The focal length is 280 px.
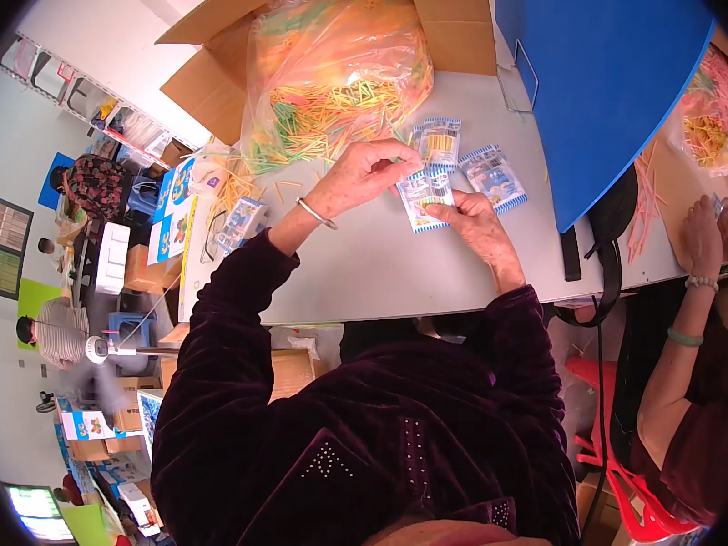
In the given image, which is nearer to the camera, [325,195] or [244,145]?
[325,195]

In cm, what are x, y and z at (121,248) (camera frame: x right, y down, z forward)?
(-167.5, -16.5, 138.0)

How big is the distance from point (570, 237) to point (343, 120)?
0.452m

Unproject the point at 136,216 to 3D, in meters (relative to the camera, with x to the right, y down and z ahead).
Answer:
(-2.012, -0.495, 1.823)

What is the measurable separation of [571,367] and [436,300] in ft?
2.689

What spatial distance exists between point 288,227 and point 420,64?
41.6cm

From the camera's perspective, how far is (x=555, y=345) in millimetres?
814

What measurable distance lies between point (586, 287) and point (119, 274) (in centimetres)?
217.0

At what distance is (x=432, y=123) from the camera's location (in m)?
0.418

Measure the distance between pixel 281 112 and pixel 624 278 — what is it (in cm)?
70.2

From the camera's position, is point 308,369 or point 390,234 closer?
point 390,234

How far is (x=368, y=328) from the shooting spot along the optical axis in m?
0.658

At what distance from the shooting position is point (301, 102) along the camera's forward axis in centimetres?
51.6

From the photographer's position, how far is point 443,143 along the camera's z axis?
0.404m

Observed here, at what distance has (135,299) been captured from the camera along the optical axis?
1.823 metres

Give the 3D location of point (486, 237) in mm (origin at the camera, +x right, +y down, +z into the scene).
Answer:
(139, -41, 297)

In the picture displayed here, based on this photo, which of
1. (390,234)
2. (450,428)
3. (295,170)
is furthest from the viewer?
(295,170)

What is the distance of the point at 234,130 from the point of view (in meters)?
0.538

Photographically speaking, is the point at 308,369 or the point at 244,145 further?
the point at 308,369

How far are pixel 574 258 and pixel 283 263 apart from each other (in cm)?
40.4

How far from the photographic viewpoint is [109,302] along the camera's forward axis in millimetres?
1380

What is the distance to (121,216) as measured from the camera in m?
1.507

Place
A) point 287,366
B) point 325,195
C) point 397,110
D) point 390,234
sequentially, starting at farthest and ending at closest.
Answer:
point 287,366
point 397,110
point 390,234
point 325,195
